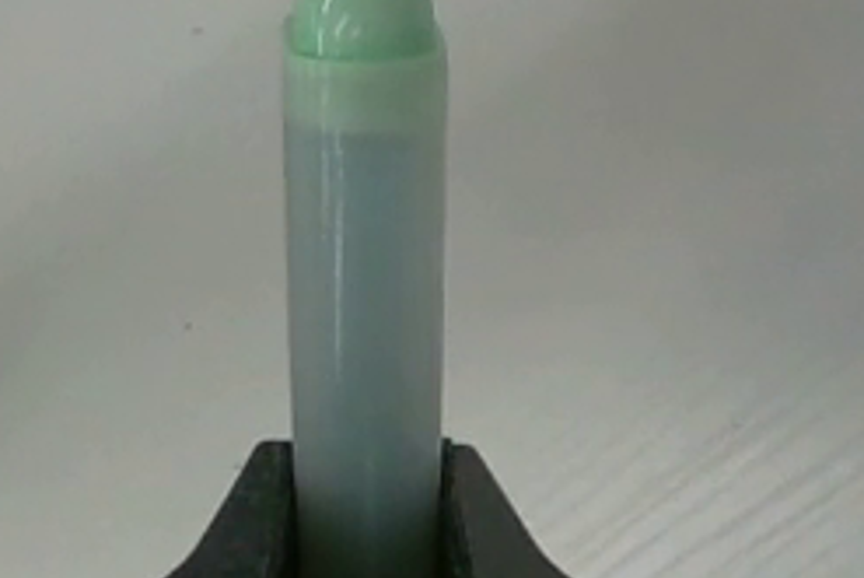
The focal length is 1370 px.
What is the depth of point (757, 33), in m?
0.282
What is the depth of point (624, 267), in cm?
28.4
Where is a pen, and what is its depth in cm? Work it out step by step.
Location: (369, 71)
Endpoints: (288, 259), (442, 259)
Apparent size = 442 - 288 = 154 px
Actual size ~ 1.3 cm
Distance from the camera = focal length * actual size / apparent size = 1370 * 1.3 / 154 = 11.6 cm
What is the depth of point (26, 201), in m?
0.375
